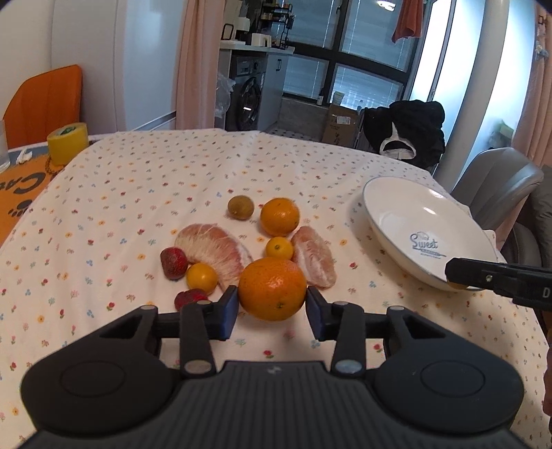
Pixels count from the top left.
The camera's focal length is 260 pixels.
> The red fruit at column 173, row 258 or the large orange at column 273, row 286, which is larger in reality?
the large orange
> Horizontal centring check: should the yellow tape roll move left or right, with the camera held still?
right
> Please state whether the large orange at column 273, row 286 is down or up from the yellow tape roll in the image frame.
down
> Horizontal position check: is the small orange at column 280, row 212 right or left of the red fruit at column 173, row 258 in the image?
right
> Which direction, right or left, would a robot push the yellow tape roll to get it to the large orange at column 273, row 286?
right
